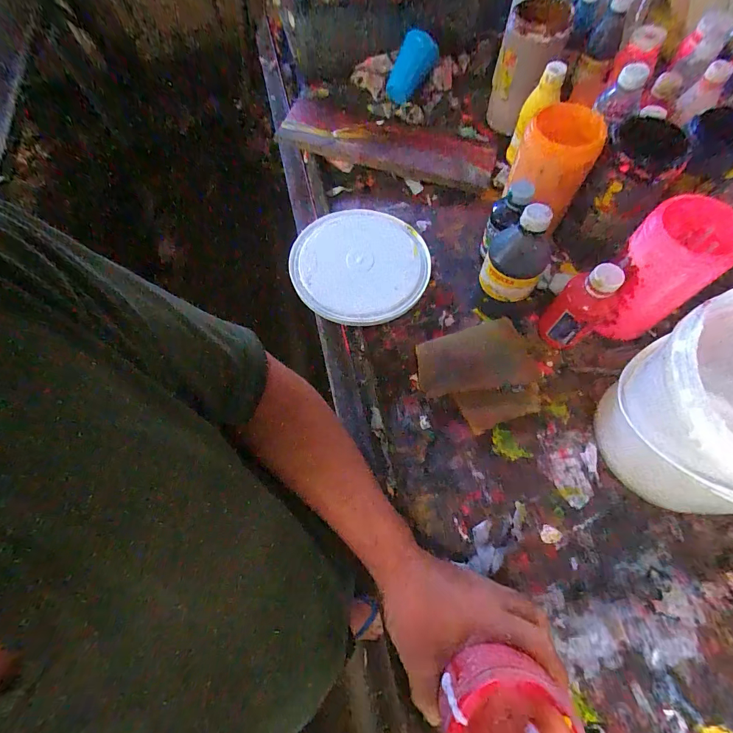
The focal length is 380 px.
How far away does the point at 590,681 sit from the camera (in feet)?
1.222

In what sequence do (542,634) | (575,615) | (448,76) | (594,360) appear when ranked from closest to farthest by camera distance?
(542,634) < (575,615) < (594,360) < (448,76)

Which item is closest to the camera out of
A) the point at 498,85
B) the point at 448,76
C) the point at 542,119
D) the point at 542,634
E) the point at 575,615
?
the point at 542,634

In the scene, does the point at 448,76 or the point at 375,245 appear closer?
the point at 375,245

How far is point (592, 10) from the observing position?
68.7cm

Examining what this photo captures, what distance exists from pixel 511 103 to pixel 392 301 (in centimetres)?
47.2

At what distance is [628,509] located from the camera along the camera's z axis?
43.4cm

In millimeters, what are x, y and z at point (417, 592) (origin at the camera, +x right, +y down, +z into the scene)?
(46, 201, 335)

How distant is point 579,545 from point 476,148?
656 millimetres

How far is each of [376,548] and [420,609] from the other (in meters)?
0.062

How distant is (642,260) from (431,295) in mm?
255

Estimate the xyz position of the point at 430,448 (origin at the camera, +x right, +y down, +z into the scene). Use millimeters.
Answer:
(80, 104, 476)

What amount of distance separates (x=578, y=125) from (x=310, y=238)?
1.205 ft

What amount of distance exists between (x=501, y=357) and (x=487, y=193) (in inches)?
12.24

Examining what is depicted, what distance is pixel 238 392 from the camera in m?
0.335

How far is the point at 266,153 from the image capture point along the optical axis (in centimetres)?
57.6

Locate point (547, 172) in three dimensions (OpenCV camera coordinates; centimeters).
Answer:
(22.9, -24.5, 47.5)

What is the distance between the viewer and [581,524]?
429 mm

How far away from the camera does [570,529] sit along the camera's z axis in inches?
16.84

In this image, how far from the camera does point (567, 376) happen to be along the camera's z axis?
0.506 m

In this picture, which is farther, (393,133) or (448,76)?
(448,76)

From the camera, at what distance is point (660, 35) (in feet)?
1.918

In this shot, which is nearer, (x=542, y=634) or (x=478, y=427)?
(x=542, y=634)
